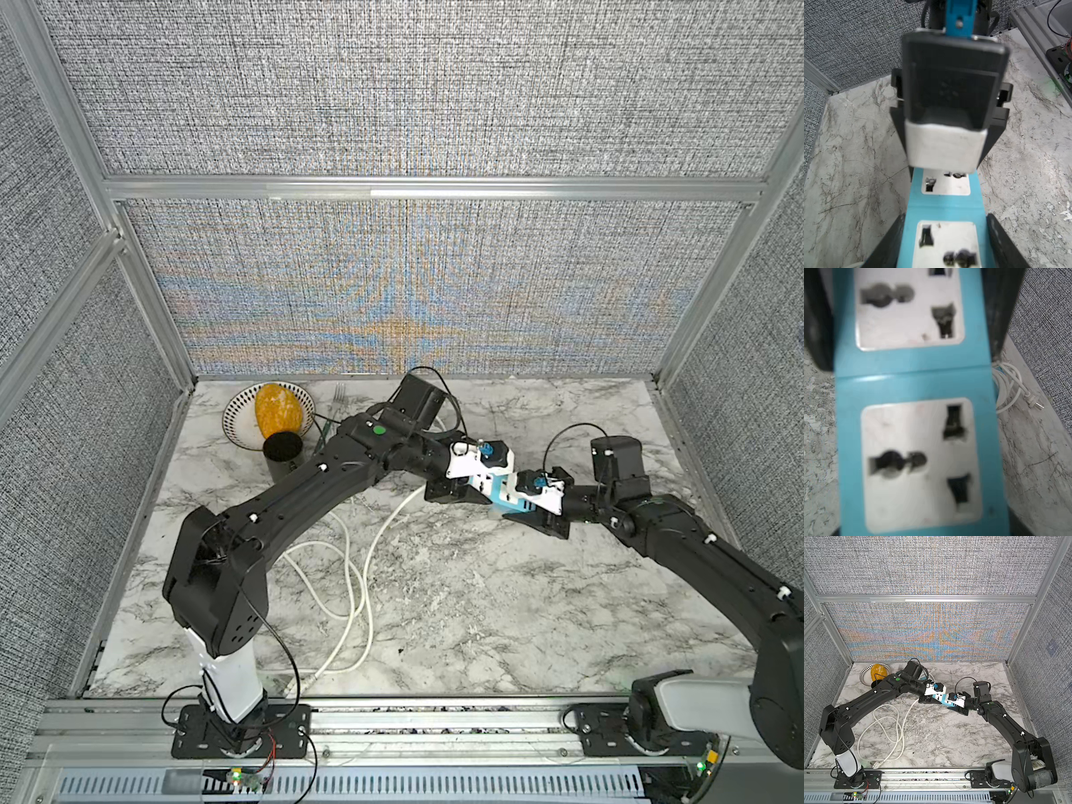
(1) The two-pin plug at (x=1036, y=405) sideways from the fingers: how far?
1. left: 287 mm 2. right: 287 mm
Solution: 2. right: 287 mm
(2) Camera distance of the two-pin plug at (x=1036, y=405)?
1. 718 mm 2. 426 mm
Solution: 2. 426 mm
